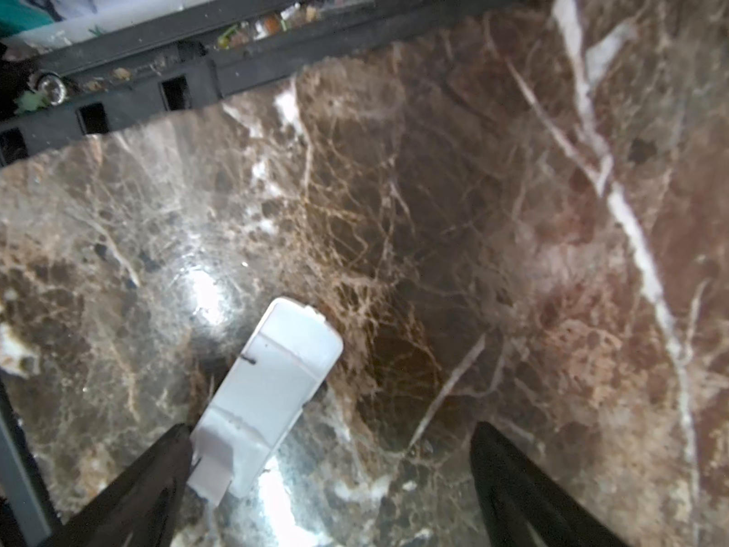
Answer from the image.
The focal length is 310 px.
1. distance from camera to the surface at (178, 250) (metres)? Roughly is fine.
~0.09 m.
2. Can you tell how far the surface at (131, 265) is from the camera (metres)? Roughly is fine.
~0.08 m.
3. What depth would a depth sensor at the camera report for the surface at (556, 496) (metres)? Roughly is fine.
~0.07 m.
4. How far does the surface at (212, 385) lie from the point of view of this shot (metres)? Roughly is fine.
~0.09 m.
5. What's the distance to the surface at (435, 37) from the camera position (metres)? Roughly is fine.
~0.09 m.
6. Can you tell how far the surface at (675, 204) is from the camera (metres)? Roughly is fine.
~0.11 m.
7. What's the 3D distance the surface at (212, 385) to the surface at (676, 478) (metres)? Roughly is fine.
~0.16 m.
